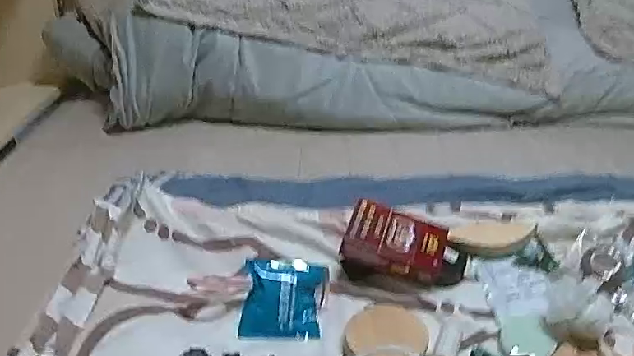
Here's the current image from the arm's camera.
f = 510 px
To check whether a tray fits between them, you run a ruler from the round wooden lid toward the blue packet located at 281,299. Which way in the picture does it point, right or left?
left

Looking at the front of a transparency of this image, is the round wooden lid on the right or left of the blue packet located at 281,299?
right

